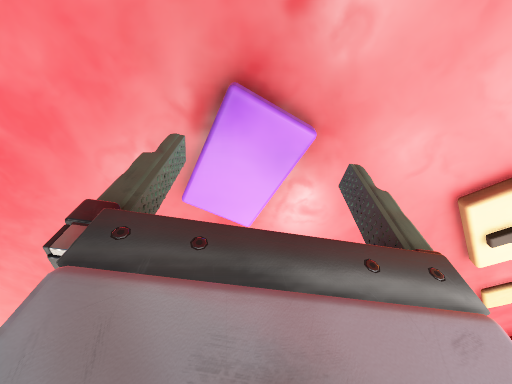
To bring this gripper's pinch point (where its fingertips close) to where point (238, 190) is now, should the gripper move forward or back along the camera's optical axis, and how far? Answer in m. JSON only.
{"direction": "forward", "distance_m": 0.033}

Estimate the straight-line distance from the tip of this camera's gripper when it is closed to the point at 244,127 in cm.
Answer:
2.9

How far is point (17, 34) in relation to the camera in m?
0.135

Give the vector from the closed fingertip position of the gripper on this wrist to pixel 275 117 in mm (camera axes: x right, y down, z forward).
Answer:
(6, -30, -4)

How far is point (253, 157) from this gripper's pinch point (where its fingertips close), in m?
0.018

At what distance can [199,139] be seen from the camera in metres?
0.174

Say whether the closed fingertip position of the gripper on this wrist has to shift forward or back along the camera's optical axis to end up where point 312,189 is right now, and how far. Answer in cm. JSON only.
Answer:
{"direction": "forward", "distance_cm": 4.9}

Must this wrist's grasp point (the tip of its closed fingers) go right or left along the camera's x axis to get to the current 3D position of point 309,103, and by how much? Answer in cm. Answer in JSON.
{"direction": "right", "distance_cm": 3.1}

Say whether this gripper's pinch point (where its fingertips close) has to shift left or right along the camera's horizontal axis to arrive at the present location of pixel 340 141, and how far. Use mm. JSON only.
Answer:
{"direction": "right", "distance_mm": 59}

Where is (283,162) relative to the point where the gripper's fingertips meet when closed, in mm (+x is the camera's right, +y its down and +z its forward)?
(14, -2, 16)

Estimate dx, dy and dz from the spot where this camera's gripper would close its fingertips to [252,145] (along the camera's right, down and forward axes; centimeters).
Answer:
(-1.0, -1.3, 0.8)

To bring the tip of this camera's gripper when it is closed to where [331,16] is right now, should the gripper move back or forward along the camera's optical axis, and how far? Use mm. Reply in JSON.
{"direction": "back", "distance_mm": 25}

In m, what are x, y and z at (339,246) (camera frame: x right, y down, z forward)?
(0.026, 0.017, 0.068)

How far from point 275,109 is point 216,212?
0.342ft

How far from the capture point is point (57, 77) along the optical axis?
0.149 meters

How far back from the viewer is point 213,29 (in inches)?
5.16

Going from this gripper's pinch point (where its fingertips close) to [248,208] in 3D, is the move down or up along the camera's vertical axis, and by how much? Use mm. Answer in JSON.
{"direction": "down", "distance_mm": 36}

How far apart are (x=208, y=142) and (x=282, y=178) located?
0.210ft

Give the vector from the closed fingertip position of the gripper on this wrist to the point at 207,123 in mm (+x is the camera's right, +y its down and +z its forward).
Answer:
(-45, -32, 15)

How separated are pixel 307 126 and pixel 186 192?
112 mm
